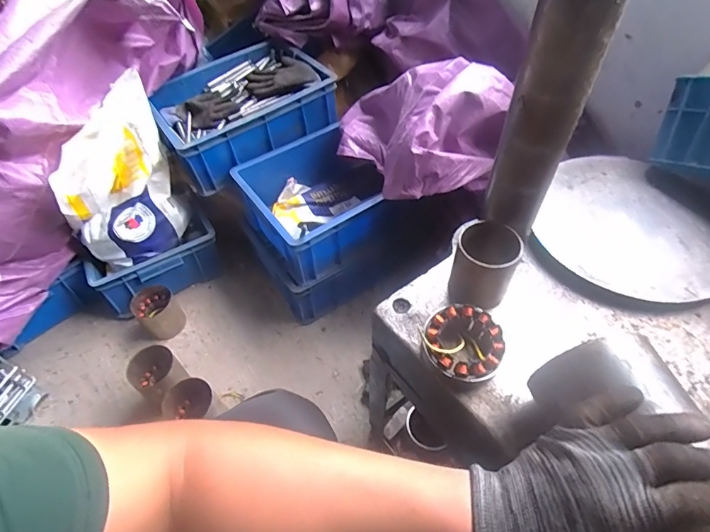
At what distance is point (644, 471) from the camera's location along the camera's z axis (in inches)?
11.18

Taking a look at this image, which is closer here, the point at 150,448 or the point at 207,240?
the point at 150,448

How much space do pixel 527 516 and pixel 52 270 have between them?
0.973 meters

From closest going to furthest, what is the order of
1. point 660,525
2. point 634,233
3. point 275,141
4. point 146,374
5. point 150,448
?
point 660,525 < point 150,448 < point 634,233 < point 146,374 < point 275,141

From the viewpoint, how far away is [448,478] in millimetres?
338

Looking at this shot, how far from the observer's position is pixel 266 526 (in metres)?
0.314

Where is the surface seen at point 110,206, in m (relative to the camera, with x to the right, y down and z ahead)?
(-0.523, -0.128, 0.904)

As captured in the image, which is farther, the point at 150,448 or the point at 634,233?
the point at 634,233

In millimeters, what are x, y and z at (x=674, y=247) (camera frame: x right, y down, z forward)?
(404, -23, 548)

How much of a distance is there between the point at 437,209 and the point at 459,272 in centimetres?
45.5

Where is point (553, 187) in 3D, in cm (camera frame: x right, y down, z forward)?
(27.9, -11.1, 60.8)

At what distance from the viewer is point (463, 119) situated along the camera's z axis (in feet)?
2.400

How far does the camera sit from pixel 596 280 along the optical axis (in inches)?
20.62

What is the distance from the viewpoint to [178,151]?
0.873 meters

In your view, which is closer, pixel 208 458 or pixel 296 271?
pixel 208 458

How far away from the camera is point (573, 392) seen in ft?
1.142

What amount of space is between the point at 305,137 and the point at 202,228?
1.111 ft

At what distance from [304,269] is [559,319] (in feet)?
1.663

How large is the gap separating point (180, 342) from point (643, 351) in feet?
3.016

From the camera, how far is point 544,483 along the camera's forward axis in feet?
1.015

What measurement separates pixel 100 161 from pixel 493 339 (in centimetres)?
81.0

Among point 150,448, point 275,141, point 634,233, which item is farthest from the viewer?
point 275,141

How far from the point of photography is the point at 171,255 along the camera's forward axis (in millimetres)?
991
